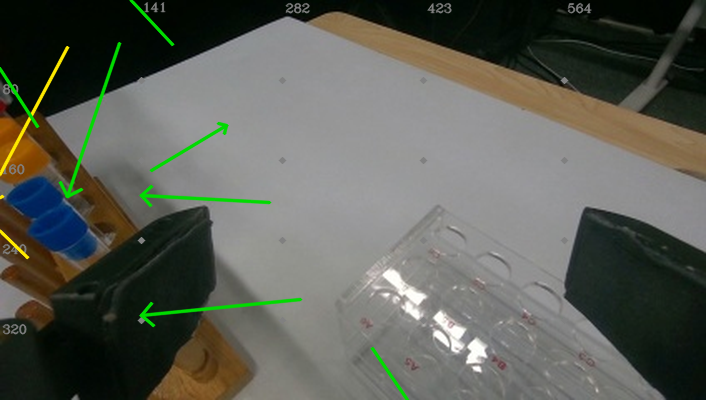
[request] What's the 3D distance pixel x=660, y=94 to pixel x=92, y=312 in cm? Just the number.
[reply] 187.2
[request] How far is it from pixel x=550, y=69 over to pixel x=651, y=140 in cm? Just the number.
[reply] 146.0
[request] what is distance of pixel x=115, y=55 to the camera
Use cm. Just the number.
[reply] 72.9
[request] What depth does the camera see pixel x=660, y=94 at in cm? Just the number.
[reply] 139.6
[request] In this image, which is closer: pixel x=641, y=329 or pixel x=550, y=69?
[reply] pixel x=641, y=329
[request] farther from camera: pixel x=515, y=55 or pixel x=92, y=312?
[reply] pixel x=515, y=55
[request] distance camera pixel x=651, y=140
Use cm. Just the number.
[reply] 34.9
